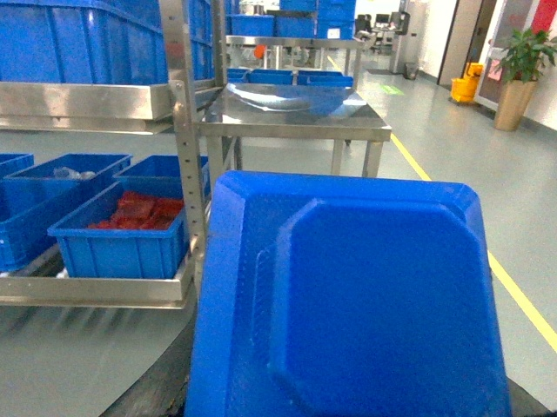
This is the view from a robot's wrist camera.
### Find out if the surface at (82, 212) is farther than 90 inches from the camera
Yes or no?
No

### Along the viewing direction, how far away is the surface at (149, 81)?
38.3 inches

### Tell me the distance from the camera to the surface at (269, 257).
2.7 inches

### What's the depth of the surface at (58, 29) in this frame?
27.6 inches

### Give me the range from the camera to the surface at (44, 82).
28.6 inches

